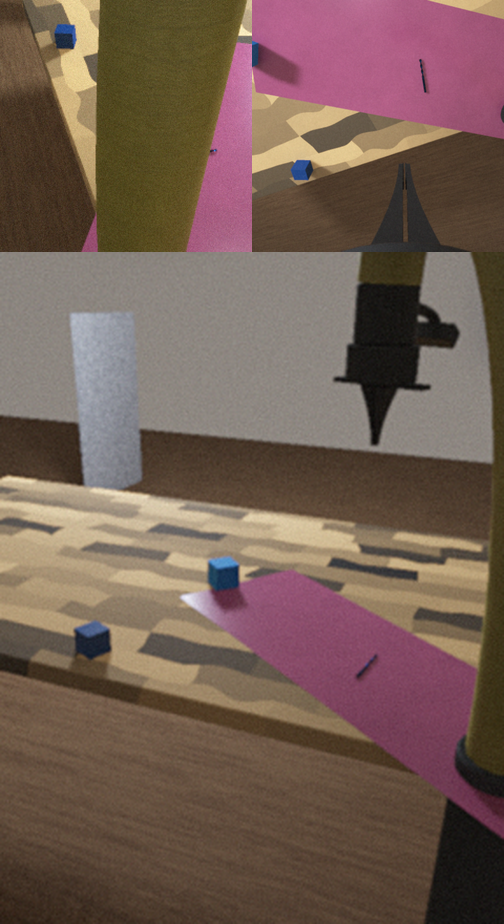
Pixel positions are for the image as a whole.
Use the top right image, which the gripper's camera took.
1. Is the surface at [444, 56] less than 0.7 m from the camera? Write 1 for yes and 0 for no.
1
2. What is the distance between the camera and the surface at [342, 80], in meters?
I'd estimate 0.42 m.
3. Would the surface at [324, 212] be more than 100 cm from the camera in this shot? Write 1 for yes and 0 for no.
1
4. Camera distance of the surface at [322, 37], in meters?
I'd say 0.38 m.
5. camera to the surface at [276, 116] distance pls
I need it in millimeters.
That's 484 mm.
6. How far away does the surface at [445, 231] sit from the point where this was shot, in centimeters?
Approximately 177 cm.
